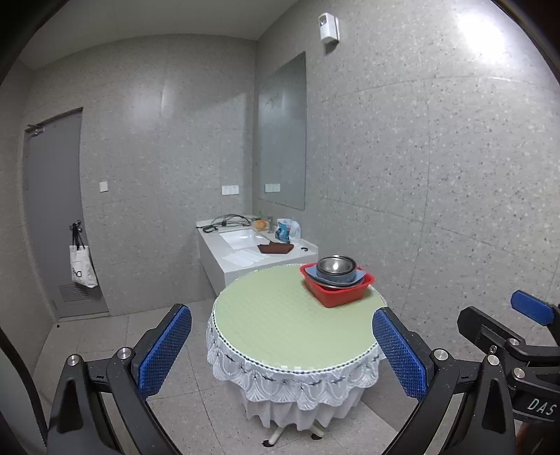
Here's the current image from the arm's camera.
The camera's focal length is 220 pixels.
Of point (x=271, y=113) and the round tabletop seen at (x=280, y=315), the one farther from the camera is point (x=271, y=113).
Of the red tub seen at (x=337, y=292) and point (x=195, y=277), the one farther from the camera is point (x=195, y=277).
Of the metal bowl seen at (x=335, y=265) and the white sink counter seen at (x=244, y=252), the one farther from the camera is the white sink counter.
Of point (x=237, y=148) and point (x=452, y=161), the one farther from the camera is point (x=237, y=148).
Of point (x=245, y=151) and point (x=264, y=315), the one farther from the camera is point (x=245, y=151).
